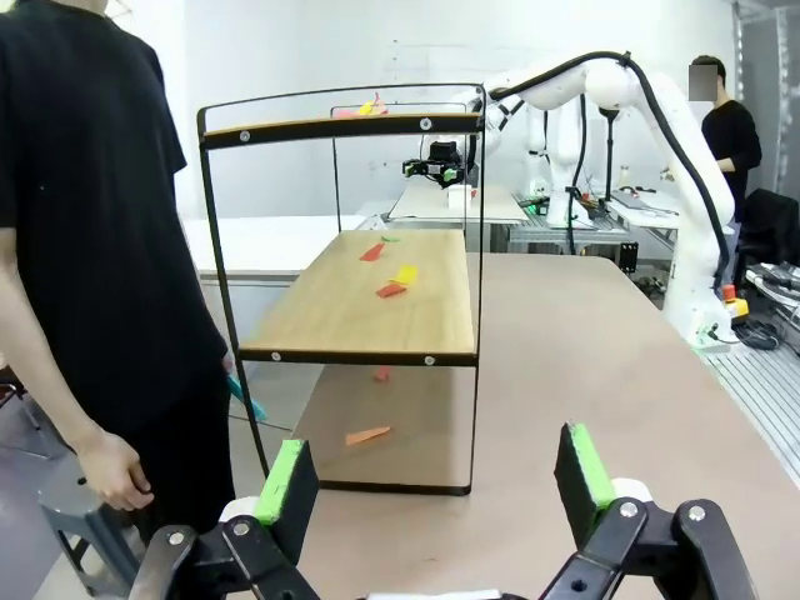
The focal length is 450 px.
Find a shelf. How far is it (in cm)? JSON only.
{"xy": [364, 314], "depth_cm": 42.1}
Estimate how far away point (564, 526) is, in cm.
37.3
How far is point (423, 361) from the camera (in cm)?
35.6
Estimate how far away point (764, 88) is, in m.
2.605
